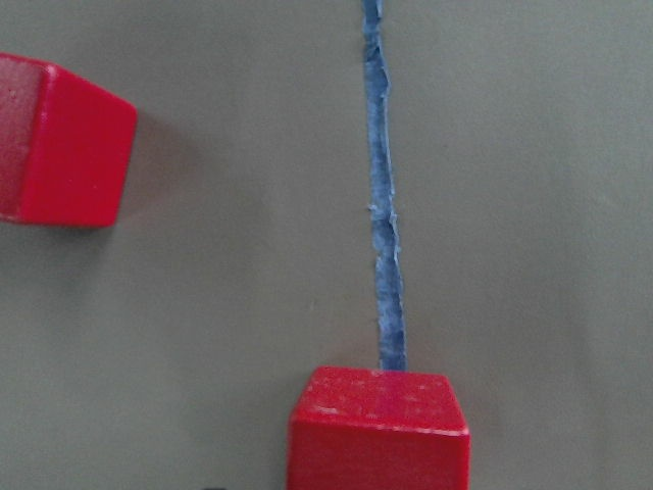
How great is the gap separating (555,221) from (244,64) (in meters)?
0.13

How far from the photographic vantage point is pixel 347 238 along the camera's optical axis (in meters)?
0.18

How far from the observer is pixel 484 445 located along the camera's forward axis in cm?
17.4

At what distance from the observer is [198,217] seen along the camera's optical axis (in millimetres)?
184

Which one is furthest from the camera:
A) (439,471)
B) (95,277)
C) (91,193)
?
(95,277)

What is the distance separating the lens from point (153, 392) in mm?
188

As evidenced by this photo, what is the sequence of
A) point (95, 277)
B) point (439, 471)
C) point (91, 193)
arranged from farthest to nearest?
point (95, 277), point (91, 193), point (439, 471)

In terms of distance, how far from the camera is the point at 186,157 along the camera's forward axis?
18.4 centimetres

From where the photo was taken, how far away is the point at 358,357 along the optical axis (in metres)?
0.18

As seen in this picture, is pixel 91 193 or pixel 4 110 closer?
pixel 4 110

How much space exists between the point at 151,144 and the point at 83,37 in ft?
0.17

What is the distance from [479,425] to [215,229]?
123mm

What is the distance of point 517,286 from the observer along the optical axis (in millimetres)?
172

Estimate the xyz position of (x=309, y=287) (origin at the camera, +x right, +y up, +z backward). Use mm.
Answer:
(-7, -17, -180)

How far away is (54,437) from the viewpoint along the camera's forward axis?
0.19 metres

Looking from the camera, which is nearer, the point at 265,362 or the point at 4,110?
the point at 4,110

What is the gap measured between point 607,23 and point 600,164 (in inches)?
1.97

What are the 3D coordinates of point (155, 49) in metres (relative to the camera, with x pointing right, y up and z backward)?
(-0.068, 0.076, -0.185)

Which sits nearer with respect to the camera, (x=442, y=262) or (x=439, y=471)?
(x=439, y=471)

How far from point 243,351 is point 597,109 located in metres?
0.16

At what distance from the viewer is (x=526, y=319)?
0.17 meters

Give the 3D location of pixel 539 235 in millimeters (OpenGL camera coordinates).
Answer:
(76, 3, -170)

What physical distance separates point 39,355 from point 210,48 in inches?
5.59
